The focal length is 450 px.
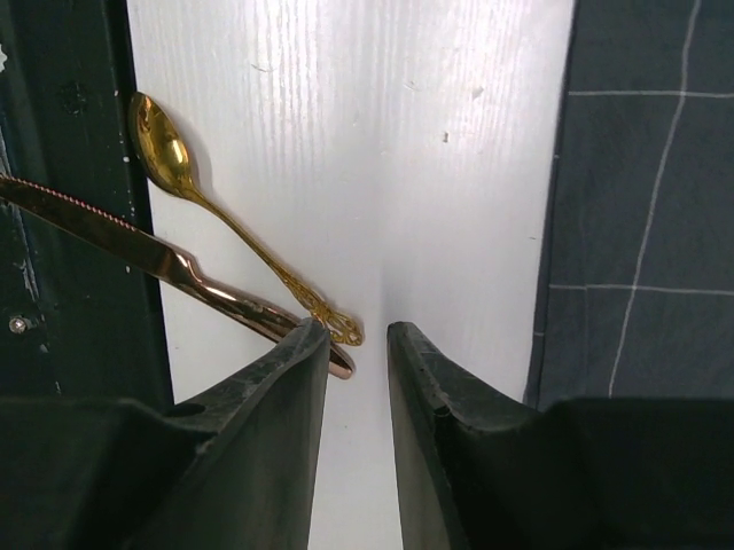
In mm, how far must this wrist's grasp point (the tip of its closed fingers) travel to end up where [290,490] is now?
75

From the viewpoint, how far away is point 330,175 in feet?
0.69

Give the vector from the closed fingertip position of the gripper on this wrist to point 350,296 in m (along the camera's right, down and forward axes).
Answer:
(-0.004, -0.006, 0.081)

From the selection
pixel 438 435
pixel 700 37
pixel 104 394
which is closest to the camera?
pixel 438 435

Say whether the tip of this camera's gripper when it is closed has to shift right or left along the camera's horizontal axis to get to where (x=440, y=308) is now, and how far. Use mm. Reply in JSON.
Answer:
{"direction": "right", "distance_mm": 41}

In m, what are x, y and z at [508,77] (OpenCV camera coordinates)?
(0.062, -0.083, 0.192)

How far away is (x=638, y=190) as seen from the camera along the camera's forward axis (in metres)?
0.20

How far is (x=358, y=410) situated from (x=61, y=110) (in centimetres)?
21.3

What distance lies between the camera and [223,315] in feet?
0.79

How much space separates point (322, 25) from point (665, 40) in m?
0.14

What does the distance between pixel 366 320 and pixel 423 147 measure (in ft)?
0.30

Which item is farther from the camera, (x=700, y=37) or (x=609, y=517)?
(x=700, y=37)

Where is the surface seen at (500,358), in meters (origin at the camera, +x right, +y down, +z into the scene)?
(0.071, 0.045, 0.234)

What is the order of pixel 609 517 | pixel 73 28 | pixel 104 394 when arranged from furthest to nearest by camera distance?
pixel 104 394 > pixel 73 28 > pixel 609 517

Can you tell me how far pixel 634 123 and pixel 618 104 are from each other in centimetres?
1.1

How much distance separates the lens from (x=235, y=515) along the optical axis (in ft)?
0.18

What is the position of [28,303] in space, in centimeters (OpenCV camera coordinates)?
(-18.6, 1.7, 24.6)

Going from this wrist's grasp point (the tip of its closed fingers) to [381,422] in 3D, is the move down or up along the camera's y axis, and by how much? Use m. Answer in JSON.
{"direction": "down", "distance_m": 0.066}

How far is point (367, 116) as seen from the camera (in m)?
0.20

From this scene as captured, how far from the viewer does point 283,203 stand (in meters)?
0.22

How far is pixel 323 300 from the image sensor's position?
23.2cm

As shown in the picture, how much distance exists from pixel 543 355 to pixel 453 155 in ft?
0.37

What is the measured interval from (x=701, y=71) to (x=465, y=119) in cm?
9.6

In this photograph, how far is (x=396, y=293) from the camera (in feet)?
0.75

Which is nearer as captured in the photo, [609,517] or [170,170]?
[609,517]

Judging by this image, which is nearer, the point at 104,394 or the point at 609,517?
the point at 609,517

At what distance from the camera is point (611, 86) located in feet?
0.62
